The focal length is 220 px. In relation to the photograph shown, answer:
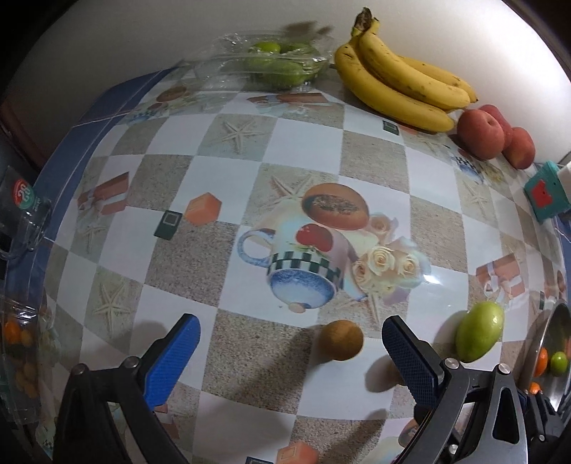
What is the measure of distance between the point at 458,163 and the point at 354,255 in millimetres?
194

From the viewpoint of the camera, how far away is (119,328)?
0.13m

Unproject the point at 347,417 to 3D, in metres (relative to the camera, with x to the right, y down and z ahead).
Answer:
(0.040, 0.115, 0.116)

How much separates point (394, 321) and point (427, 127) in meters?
0.24

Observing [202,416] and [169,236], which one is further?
[169,236]

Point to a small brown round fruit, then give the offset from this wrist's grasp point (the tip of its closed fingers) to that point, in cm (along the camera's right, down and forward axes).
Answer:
(341, 340), offset (3.0, 1.6, -1.5)

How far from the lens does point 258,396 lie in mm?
122

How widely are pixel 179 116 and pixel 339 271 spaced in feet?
0.81

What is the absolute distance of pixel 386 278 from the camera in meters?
0.15

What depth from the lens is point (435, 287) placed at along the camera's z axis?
0.478ft

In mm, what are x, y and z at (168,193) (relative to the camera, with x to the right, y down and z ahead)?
(-107, -51, 169)

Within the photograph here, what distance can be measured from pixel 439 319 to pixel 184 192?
0.24 meters

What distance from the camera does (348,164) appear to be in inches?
7.04

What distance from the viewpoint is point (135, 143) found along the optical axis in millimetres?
189

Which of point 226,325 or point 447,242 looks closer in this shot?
point 226,325

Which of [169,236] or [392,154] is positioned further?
[392,154]

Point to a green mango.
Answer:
(480, 331)

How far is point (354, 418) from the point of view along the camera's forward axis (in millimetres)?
115

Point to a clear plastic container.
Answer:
[21,321]

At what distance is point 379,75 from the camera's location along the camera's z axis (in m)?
0.18
